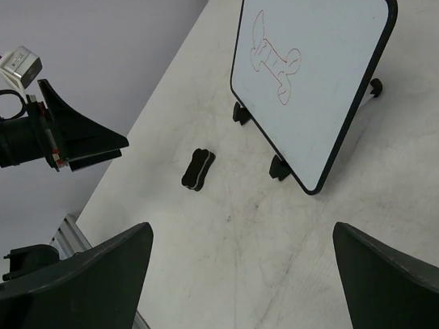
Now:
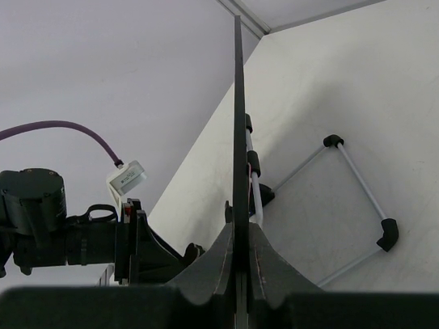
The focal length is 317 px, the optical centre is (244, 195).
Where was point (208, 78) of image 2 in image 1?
[163, 27]
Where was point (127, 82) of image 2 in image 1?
[87, 21]
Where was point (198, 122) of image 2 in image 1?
[154, 69]
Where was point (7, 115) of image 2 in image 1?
out of view
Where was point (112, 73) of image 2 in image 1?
[72, 8]
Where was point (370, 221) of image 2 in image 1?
hidden
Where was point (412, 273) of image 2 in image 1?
[394, 103]
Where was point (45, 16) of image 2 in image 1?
out of view
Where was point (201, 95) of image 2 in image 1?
[157, 43]
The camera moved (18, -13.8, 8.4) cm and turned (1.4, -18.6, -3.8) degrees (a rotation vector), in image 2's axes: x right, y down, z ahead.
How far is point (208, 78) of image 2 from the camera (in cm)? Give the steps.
In image 1: (163, 27)
Lens distortion: small
Corrected for the turn = (163, 27) rotated by (-1.4, 18.6, 3.8) degrees = (279, 39)
Disparity in x = 279 - 208 = 71 px
Pixels from centre = 279 - 244 = 35 px
Depth = (focal length * move right - pixels from centre * move ahead) / disparity = (317 * 18 - 35 * 8.4) / 71 = (5706 - 294) / 71 = 5412 / 71 = 76.2 cm
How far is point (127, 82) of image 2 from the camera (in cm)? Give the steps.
In image 1: (87, 21)
Lens distortion: small
Corrected for the turn = (87, 21) rotated by (-1.4, 18.6, 3.8) degrees = (212, 40)
Disparity in x = 212 - 127 = 85 px
Pixels from centre = 212 - 244 = -32 px
Depth = (focal length * move right - pixels from centre * move ahead) / disparity = (317 * 18 - (-32) * 8.4) / 85 = (5706 - (-268.8)) / 85 = 5974.8 / 85 = 70.3 cm
